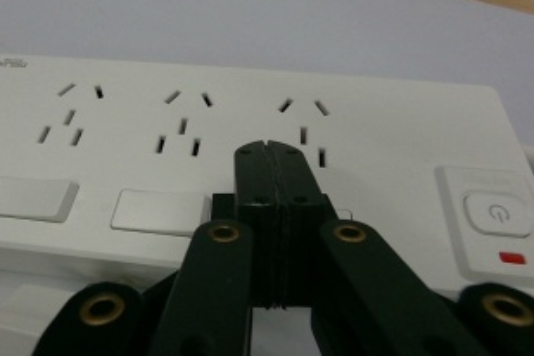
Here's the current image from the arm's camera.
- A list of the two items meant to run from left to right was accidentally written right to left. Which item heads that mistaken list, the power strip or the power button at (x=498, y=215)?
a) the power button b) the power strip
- a
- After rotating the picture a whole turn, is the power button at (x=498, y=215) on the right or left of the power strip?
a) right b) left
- a
